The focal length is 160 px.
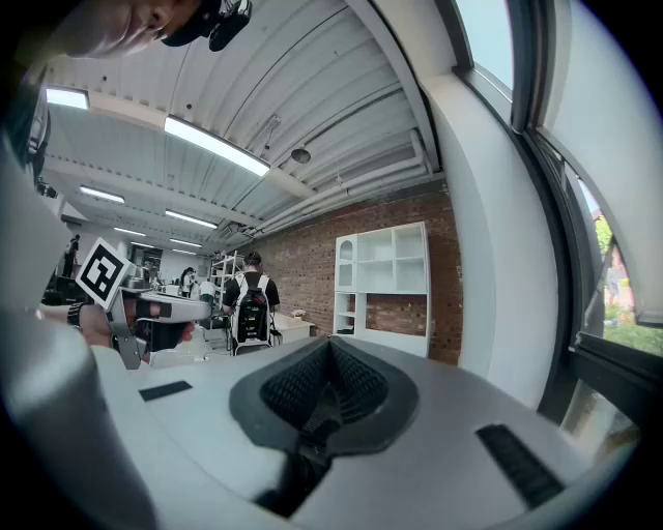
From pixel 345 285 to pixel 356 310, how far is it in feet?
1.045

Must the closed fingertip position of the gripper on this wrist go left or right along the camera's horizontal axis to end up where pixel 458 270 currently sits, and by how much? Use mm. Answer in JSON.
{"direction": "right", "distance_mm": 1236}

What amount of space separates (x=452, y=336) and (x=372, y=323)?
87.3 centimetres

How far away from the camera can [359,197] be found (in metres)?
2.006

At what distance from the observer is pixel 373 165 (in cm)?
186.3

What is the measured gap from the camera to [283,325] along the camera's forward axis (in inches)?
80.36

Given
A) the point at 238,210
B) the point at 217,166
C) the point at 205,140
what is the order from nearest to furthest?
the point at 205,140, the point at 217,166, the point at 238,210

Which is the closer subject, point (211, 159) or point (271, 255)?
point (211, 159)

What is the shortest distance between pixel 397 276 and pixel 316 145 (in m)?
1.728

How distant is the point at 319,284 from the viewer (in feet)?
7.769

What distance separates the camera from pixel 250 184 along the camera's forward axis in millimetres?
2280

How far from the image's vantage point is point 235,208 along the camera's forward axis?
10.036 ft

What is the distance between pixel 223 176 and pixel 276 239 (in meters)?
1.694

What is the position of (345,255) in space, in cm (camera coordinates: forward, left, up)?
(179.8, -16.2, 7.8)

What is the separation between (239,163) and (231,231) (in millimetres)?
2793

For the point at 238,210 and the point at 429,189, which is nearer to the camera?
the point at 429,189

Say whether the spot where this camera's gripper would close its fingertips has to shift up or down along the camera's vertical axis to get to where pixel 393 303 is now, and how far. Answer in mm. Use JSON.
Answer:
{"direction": "down", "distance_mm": 416}

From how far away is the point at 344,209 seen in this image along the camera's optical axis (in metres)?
2.287

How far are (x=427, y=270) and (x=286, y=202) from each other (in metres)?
2.661

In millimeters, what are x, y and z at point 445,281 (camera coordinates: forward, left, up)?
(1329, -1126, -190)

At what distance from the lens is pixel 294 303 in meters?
2.660

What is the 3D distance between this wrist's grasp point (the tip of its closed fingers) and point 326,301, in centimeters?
218.6

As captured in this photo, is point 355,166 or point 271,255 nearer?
point 355,166

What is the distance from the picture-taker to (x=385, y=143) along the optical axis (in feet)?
4.894

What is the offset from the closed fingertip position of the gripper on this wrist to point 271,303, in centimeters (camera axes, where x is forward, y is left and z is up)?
(129.0, 55.8, -34.6)

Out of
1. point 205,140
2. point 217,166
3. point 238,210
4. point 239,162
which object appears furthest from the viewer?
point 238,210

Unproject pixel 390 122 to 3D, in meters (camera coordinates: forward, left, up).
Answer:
(1.206, -0.590, 1.407)
